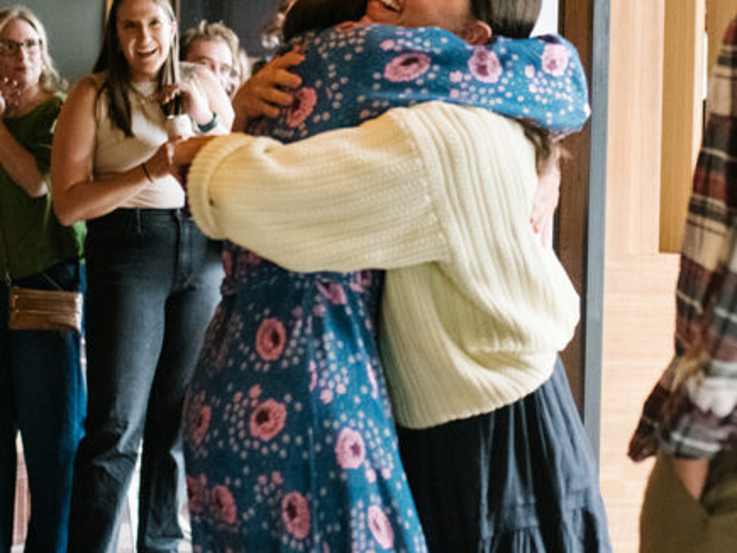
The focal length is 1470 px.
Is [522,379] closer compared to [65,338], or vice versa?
[522,379]

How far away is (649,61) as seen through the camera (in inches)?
110

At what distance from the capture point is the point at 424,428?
197 cm

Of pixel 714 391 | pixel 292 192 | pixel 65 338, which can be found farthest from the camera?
pixel 65 338

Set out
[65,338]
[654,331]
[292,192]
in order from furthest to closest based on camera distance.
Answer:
[65,338], [654,331], [292,192]

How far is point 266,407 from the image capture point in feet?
6.19

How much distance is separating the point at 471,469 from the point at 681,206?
113 cm

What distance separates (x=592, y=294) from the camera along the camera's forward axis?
2719mm

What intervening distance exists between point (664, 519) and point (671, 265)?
1.29 m

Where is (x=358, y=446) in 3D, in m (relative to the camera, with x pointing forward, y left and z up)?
(1.86, 0.01, -0.21)

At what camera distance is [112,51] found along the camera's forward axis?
154 inches

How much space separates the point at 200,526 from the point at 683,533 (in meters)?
0.73

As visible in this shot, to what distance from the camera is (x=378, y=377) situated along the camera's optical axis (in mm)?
1912

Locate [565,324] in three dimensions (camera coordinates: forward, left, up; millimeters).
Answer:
(1986, -266, -66)

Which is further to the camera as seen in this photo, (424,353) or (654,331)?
(654,331)

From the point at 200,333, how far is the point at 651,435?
2.67 metres

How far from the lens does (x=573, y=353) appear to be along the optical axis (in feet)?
9.05

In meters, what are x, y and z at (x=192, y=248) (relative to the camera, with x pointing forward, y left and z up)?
(4.04, 0.47, 0.08)

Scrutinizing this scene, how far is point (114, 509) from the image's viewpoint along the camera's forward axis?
13.3ft

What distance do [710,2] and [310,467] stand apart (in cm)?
151

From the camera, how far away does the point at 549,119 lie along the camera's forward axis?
1.91 meters

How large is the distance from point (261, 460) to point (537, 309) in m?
0.40
